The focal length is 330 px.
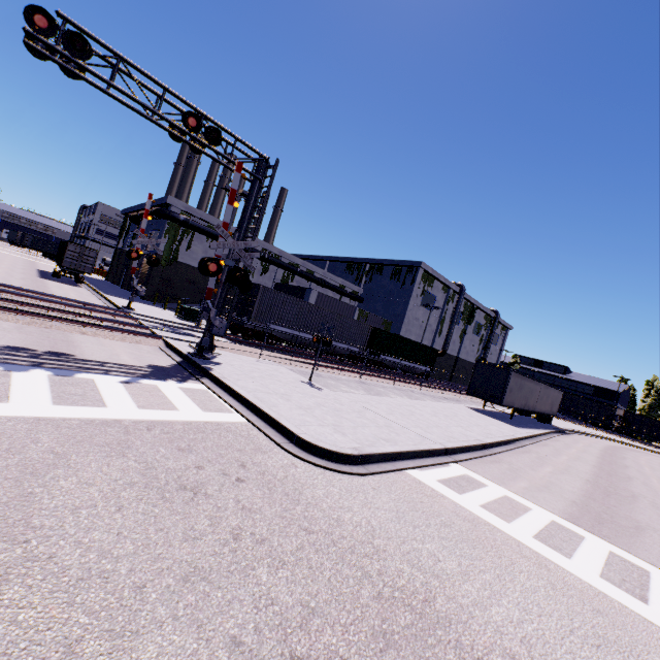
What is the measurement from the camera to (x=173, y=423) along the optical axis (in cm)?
665

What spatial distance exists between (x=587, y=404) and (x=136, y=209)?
242 ft

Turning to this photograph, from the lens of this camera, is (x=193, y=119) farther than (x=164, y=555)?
Yes

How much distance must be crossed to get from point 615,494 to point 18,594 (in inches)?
657

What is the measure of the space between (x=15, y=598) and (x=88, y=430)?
3.21 m

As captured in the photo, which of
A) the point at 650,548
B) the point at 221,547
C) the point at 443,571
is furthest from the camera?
the point at 650,548

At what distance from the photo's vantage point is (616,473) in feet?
55.6

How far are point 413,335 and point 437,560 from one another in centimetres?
4676

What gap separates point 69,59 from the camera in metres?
9.59

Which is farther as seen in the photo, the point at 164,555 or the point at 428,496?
the point at 428,496

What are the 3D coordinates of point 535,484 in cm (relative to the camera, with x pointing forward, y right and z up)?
(1032, 643, -482)

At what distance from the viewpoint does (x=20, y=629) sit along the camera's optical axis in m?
2.36

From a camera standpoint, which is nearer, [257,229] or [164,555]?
[164,555]

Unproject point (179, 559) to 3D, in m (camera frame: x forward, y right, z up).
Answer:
(3.38, -1.54, -2.35)

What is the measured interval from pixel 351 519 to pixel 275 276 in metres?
39.9

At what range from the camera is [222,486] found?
195 inches

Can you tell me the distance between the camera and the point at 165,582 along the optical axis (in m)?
3.08

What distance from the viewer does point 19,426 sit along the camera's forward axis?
16.0 feet

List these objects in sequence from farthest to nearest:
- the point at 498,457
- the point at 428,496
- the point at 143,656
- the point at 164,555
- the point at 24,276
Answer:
the point at 24,276 → the point at 498,457 → the point at 428,496 → the point at 164,555 → the point at 143,656

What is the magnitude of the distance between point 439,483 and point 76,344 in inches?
441

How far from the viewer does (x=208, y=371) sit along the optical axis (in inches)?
428

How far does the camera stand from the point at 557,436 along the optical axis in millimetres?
26188

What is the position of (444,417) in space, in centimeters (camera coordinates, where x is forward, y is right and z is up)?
(1658, 578, -438)
